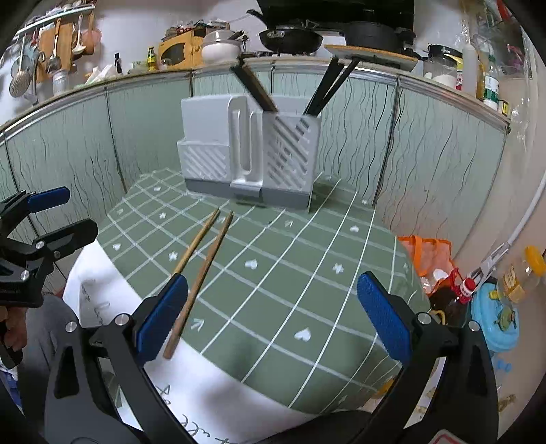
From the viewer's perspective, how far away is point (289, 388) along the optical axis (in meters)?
0.139

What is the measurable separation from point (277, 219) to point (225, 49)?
84.1 cm

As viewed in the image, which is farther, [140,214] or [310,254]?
[140,214]

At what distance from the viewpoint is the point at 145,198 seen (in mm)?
378

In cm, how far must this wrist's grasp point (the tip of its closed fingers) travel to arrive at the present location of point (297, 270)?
13.1

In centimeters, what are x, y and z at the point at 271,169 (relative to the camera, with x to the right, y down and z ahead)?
(0.1, -7.7, 32.1)

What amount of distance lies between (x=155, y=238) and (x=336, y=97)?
0.662m

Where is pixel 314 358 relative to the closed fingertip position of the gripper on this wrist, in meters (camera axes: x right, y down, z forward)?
(0.040, 0.095, 0.033)

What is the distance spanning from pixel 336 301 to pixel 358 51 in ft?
2.937

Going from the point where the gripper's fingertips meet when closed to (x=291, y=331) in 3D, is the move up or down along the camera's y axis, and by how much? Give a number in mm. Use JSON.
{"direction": "down", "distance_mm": 77}

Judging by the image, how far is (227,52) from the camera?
695 millimetres

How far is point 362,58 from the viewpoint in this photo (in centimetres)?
68.1

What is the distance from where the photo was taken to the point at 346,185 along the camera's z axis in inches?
17.48

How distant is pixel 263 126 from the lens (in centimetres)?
28.0

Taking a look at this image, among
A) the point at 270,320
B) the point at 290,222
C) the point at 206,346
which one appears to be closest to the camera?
the point at 206,346

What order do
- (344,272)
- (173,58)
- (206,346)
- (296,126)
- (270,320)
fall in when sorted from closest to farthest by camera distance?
1. (206,346)
2. (270,320)
3. (344,272)
4. (296,126)
5. (173,58)

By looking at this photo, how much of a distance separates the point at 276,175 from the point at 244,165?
0.054 meters

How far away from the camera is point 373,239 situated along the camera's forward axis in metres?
0.300

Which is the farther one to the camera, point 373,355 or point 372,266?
point 372,266

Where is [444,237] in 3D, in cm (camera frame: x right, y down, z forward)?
(66.3, 7.3, 59.5)

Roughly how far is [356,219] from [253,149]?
0.685ft

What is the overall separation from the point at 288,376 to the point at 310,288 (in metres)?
0.107

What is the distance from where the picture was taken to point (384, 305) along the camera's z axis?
0.260 ft

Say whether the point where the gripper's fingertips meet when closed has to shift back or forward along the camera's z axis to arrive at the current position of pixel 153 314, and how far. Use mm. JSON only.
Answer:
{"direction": "back", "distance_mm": 57}

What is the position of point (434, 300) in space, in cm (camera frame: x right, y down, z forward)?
(44.6, 22.3, 41.1)

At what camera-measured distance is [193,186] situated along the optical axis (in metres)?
0.377

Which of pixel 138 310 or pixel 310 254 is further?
pixel 310 254
